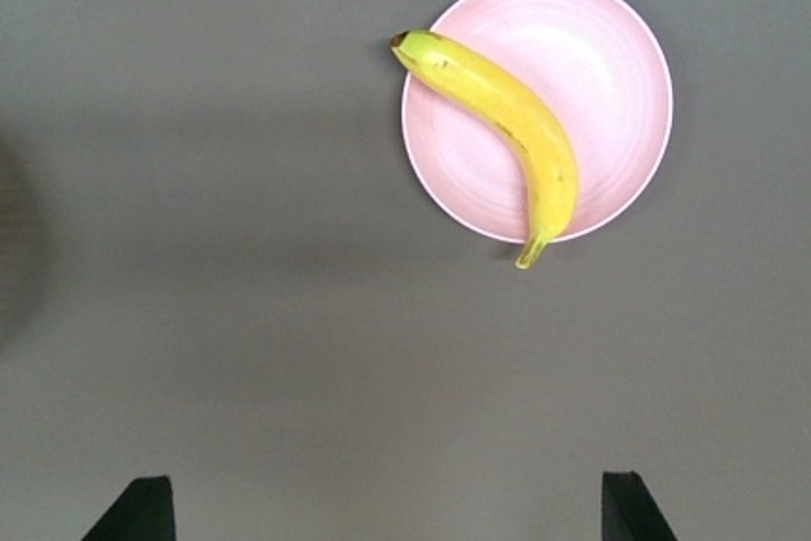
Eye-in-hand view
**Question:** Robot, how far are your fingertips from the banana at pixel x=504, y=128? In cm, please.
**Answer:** 38.0cm

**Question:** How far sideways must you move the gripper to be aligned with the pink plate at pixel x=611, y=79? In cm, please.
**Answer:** right 14.4cm

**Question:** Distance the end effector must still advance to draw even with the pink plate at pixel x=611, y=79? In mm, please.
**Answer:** 390mm

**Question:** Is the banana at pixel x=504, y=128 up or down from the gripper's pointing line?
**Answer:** up

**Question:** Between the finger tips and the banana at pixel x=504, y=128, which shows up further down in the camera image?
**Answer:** the finger tips

